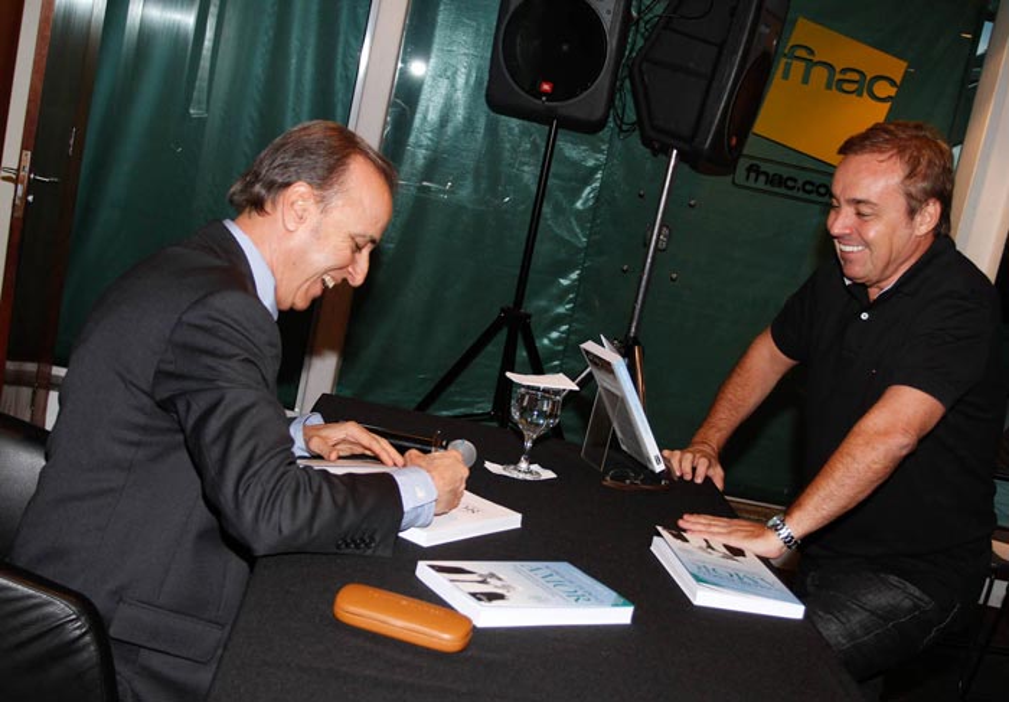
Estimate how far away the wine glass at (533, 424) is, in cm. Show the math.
Opposite edges: (539, 386), (525, 480)
Actual size ≈ 19.4 cm
Size in the image = √((539 - 525)² + (480 - 386)²) = 95 px
Focal length ≈ 970 px
Depth = focal length · actual size / size in the image = 970 · 19.4 / 95 = 198.1 cm
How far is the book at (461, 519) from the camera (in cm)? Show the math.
Opposite edges: (402, 538), (520, 513)
Actual size ≈ 20.5 cm
Size in the image = √((520 - 402)² + (538 - 513)²) = 121 px
Depth = focal length · actual size / size in the image = 970 · 20.5 / 121 = 164.3 cm
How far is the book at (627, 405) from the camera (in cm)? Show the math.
Opposite edges: (602, 338), (656, 474)
Actual size ≈ 31.8 cm
Size in the image = √((656 - 602)² + (474 - 338)²) = 146 px
Depth = focal length · actual size / size in the image = 970 · 31.8 / 146 = 211.3 cm
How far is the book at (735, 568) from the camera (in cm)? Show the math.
Opposite edges: (657, 559), (802, 602)
Actual size ≈ 25.5 cm
Size in the image = √((802 - 657)² + (602 - 559)²) = 151 px
Depth = focal length · actual size / size in the image = 970 · 25.5 / 151 = 163.8 cm
